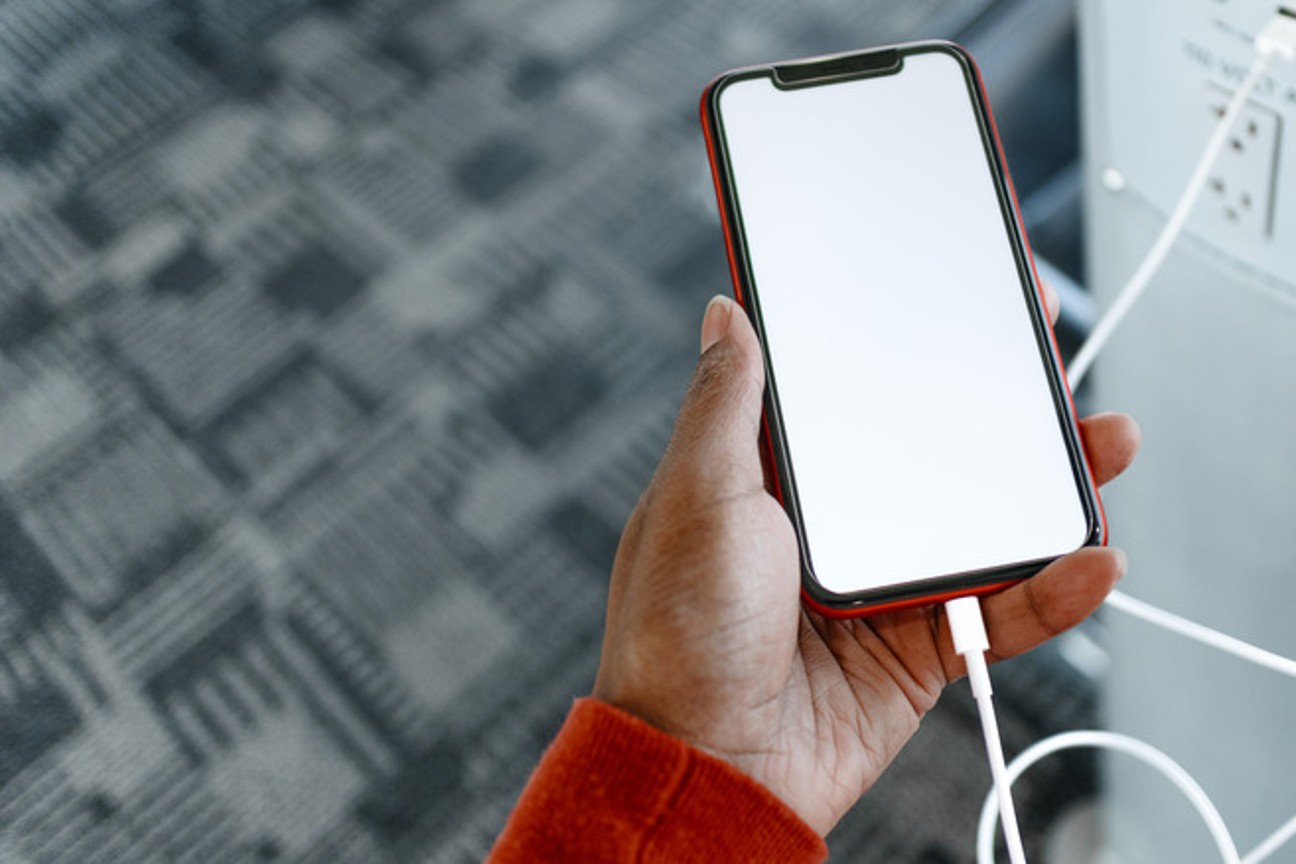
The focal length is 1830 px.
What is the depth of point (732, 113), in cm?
50.0
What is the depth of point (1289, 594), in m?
0.553
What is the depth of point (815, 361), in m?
0.478
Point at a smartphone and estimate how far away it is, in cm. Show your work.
Pixel: (894, 326)
Opposite edges: (827, 58), (965, 590)
Size in pixels = sqrt((965 - 827)^2 + (590 - 58)^2) = 550 px
True size: about 14.5 cm
Depth = focal length * true size / size in pixels = 1830 * 14.5 / 550 = 48.2 cm
